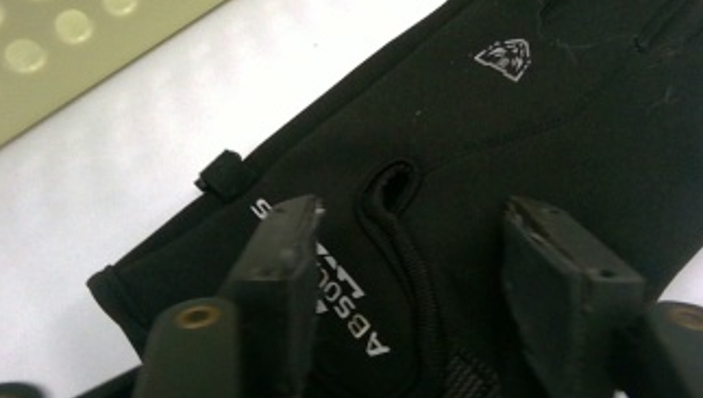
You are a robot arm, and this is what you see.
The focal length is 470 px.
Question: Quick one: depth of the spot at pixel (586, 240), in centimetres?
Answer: 7.8 centimetres

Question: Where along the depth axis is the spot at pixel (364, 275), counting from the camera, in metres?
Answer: 0.097 metres

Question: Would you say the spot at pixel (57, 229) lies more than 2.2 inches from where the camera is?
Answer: yes

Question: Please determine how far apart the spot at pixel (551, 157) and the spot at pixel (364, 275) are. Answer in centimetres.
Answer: 5.3 centimetres

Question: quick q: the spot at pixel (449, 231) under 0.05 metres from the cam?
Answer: no

